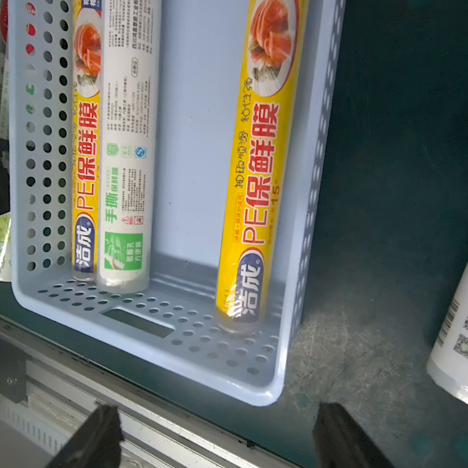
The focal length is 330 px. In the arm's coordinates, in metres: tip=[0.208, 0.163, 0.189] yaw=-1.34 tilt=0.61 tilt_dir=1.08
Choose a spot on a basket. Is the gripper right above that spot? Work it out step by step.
Basket: at (170, 332)
Where the gripper would land: (289, 328)
Error right in the image ≈ -0.100 m
Error up in the image ≈ -0.027 m
Image right, in the arm's axes = (cos(yaw), sin(yaw)) = (cos(-1.34), sin(-1.34)) = (0.229, -0.973)
Image up, in the arm's axes = (-sin(yaw), cos(yaw)) = (0.973, 0.229)
Move = error right × image right + error up × image up = -0.100 × (0.229, -0.973) + (-0.027) × (0.973, 0.229) = (-0.049, 0.091) m
Target = tip + move = (0.208, 0.163) + (-0.049, 0.091) = (0.159, 0.254) m
Distance to move = √((-0.049)² + 0.091²) = 0.103 m
Lined up (within 0.02 m)? 0.103 ≥ 0.02, so no
